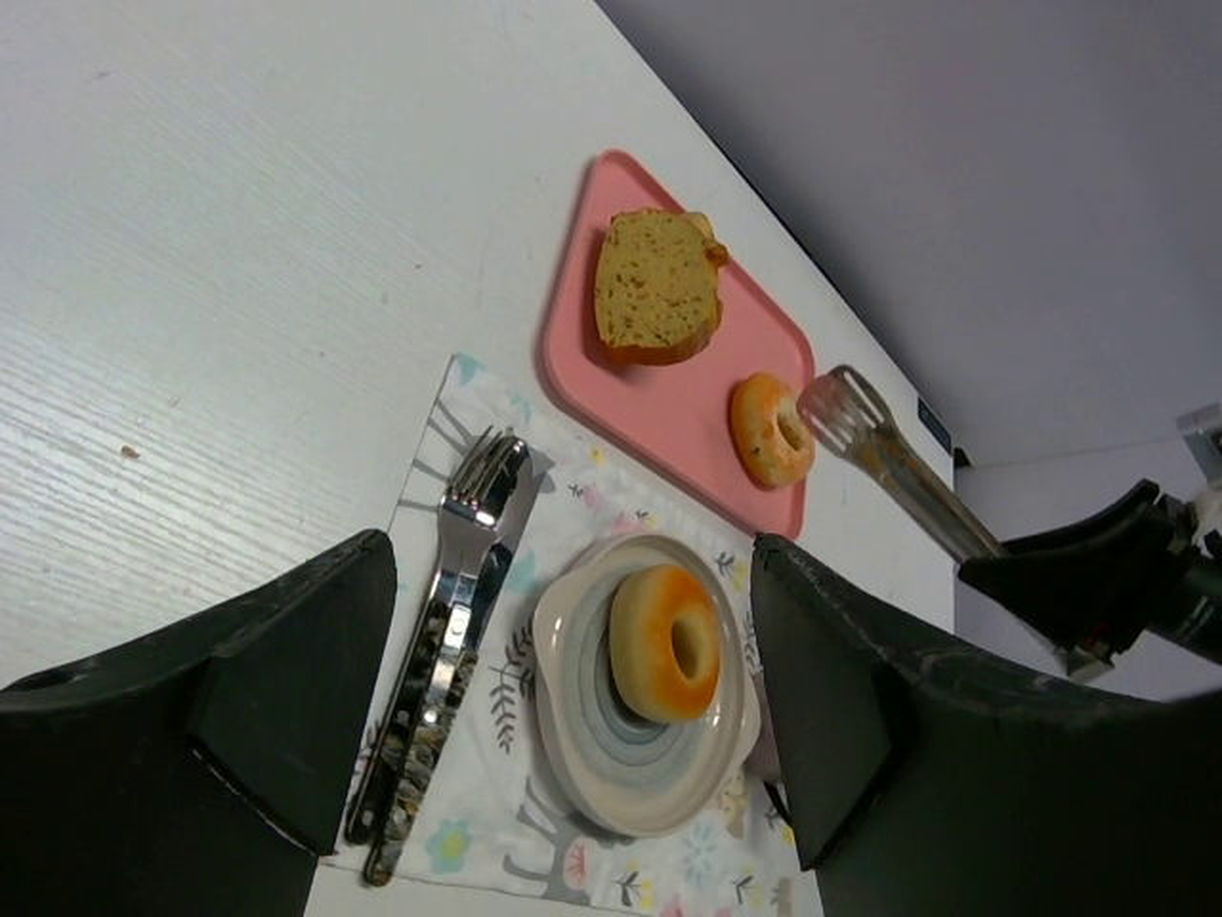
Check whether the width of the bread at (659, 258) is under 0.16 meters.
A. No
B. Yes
B.
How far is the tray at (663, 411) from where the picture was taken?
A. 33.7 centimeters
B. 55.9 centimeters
B.
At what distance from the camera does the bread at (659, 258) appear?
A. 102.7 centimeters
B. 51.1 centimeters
B.
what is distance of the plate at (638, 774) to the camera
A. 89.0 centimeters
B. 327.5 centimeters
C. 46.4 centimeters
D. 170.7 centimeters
C.
